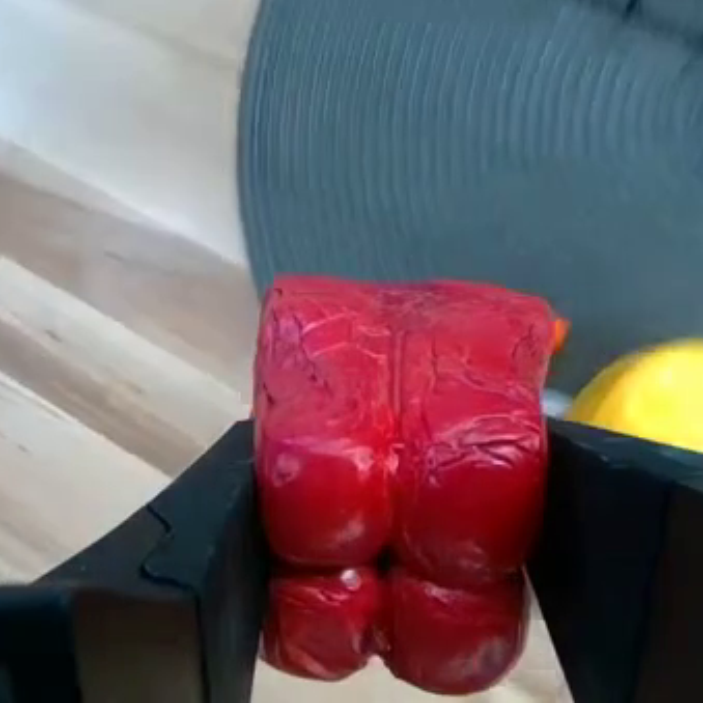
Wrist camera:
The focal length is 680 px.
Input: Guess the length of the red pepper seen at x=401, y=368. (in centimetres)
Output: 5.0 centimetres
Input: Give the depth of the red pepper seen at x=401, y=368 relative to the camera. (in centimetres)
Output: 8.7 centimetres
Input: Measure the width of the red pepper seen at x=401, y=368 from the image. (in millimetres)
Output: 35 millimetres
